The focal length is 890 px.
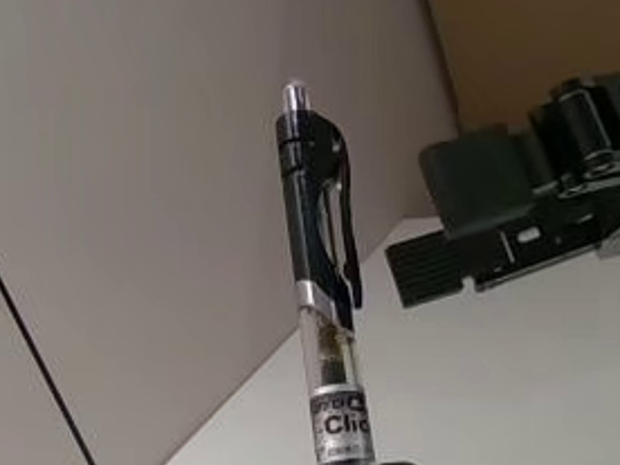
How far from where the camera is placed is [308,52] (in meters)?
0.806

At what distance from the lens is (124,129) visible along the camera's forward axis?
24.92 inches

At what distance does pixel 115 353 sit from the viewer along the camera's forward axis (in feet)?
2.036

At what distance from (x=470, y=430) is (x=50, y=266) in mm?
287

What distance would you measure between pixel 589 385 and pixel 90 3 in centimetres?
41.4

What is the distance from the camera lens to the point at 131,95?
64.0 cm

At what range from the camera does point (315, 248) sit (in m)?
0.179

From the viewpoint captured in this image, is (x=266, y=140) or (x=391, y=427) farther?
(x=266, y=140)

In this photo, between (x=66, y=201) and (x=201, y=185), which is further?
(x=201, y=185)

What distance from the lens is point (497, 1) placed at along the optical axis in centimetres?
87.0

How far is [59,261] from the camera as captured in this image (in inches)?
23.06

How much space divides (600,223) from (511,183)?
0.035 metres

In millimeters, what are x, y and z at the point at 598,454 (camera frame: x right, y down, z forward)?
(153, 118, 469)

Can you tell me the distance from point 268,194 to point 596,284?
0.921ft

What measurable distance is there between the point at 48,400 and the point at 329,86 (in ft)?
1.311

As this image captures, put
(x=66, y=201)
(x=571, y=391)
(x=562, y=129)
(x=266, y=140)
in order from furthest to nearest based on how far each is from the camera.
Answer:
1. (x=266, y=140)
2. (x=66, y=201)
3. (x=571, y=391)
4. (x=562, y=129)

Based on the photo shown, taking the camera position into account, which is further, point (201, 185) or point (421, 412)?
point (201, 185)

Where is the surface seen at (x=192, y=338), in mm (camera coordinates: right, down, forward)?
(-90, 80, 677)

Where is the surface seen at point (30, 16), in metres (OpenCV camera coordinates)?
(-0.183, -0.141, 0.575)

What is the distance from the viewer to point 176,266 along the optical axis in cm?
66.8

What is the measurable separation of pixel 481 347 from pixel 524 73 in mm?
396

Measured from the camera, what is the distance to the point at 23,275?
0.564 meters

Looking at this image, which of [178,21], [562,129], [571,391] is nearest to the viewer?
[562,129]
